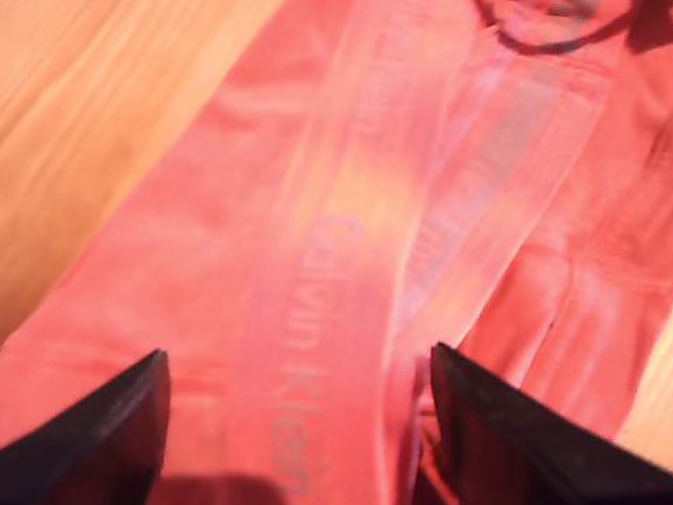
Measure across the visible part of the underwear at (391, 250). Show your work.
Physical size ≈ 15.4 cm
Endpoints: (206, 106), (617, 427)
Size in pixels = √((617 - 206)² + (427 - 106)²) = 521 px
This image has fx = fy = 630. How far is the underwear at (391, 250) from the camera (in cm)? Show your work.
Distance from the camera = focal length × physical size / size in pixels = 630 × 15.4 / 521 = 18.6 cm
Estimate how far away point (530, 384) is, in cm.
17.7
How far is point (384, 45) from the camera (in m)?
0.207
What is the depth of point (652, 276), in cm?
18.0
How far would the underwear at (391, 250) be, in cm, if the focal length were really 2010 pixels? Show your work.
Distance from the camera = focal length × physical size / size in pixels = 2010 × 15.4 / 521 = 59.4 cm
